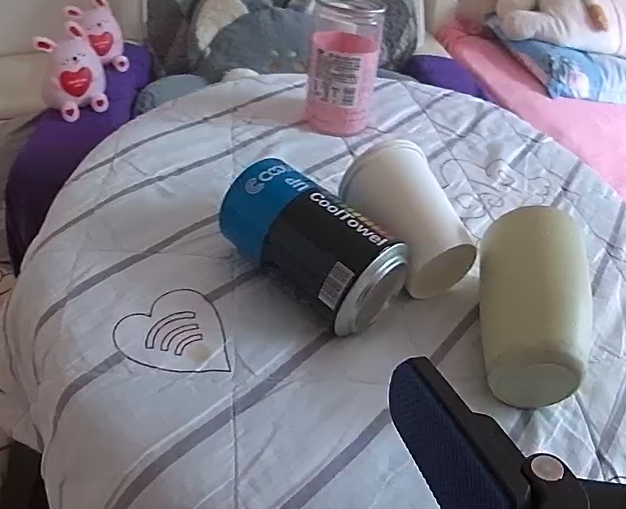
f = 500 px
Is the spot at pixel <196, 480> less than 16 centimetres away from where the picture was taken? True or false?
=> false
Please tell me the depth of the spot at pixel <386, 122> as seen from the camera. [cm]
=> 53.2 centimetres
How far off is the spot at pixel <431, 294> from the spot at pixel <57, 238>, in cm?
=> 27.5 centimetres
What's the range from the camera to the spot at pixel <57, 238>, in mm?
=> 339 millimetres
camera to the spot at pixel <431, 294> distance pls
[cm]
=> 33.9 centimetres
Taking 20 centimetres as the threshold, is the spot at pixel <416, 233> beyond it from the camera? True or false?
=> true
